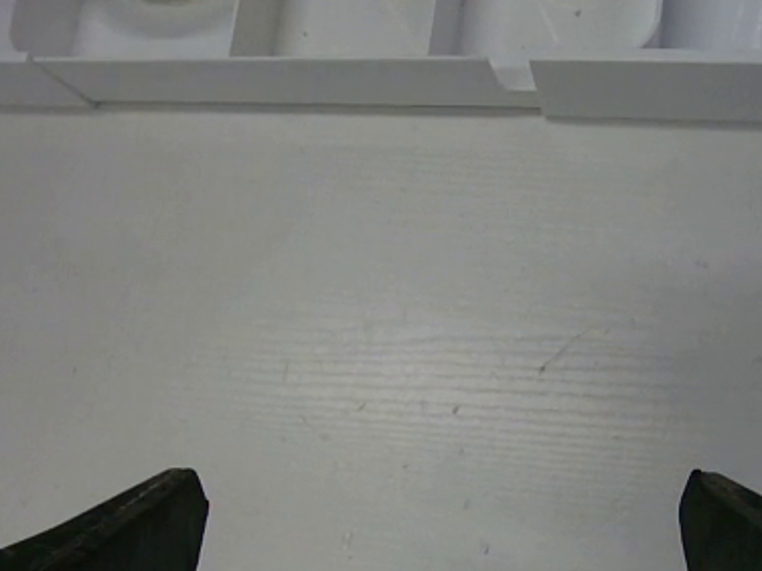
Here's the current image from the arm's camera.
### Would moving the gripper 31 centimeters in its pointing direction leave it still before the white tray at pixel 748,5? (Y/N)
N

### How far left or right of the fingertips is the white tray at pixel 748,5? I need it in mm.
It's 114 millimeters right.

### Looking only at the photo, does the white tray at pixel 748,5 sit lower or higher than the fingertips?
The white tray at pixel 748,5 is higher in the photo.

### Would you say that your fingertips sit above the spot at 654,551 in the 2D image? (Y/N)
Y.

